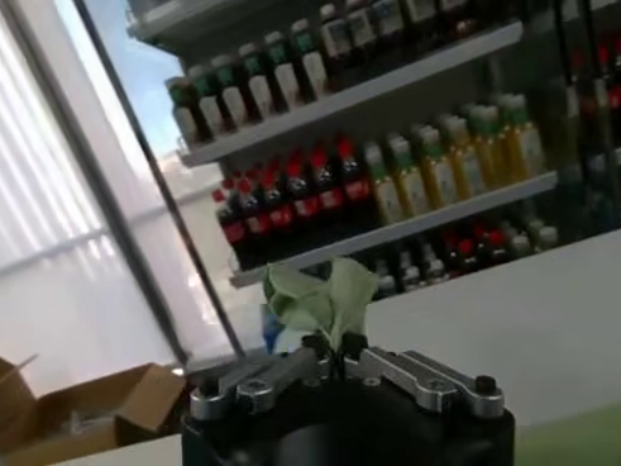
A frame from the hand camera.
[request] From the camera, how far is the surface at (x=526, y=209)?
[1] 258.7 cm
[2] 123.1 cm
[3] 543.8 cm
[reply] 2
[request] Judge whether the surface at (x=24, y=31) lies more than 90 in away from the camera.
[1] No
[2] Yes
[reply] 1
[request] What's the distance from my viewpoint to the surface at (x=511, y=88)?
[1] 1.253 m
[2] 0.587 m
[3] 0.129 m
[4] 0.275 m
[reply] 1
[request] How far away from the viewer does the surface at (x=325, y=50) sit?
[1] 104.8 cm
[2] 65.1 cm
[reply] 1
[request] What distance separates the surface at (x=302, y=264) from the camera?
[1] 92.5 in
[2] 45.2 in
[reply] 2
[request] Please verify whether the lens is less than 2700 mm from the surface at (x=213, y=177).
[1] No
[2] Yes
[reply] 2
